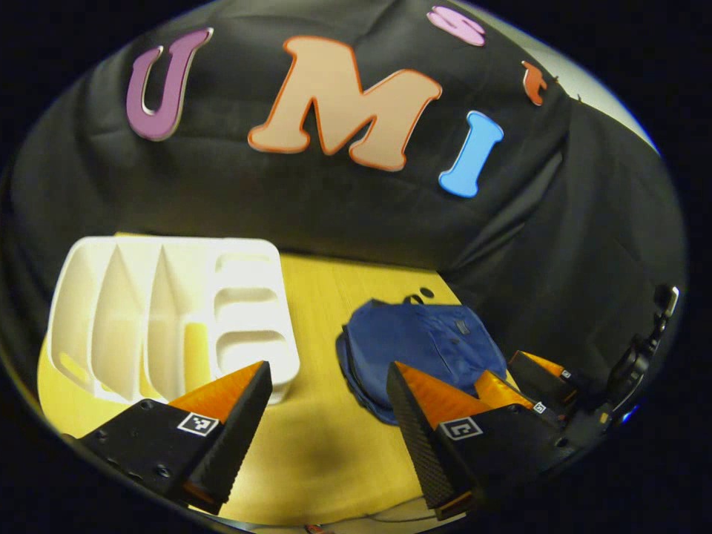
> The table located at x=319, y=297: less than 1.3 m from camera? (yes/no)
Yes.
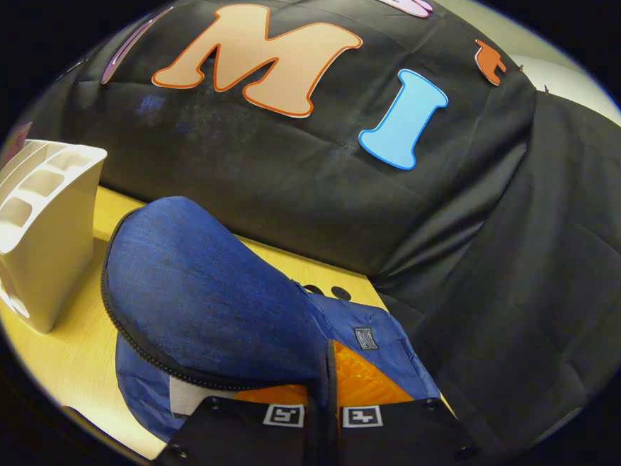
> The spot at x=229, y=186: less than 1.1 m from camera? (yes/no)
Yes.
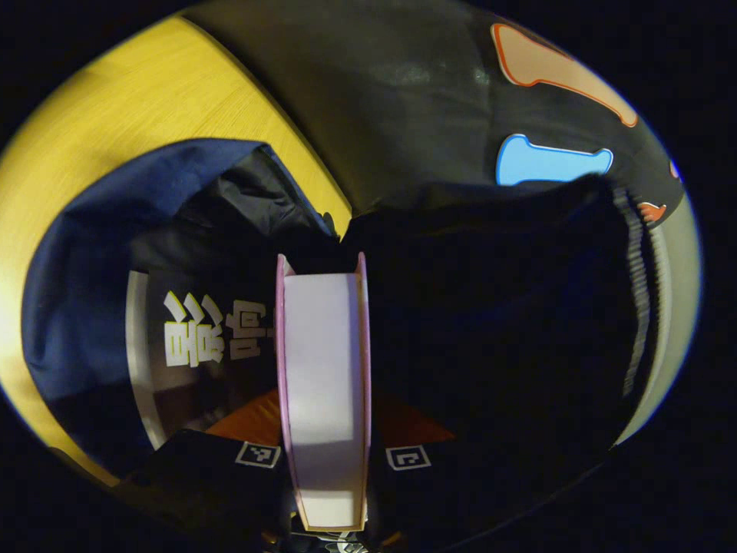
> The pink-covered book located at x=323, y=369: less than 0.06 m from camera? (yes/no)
No.
